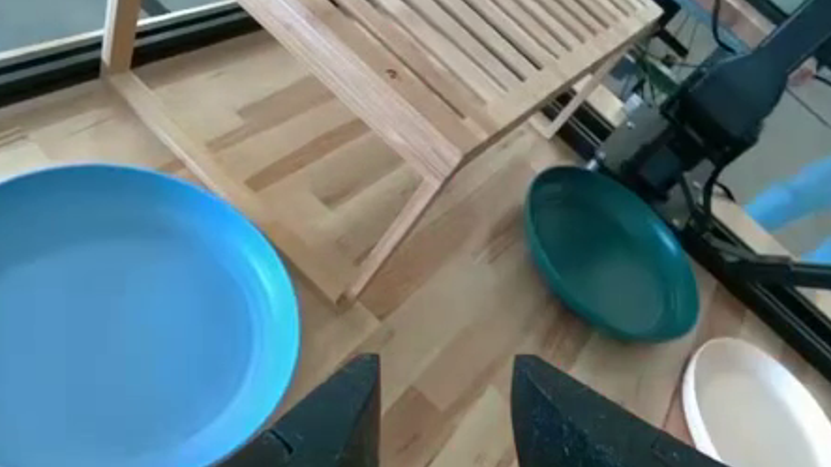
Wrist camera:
1. What's the distance from the claw tips to the blue plate at (98, 312)?
around 303 millimetres
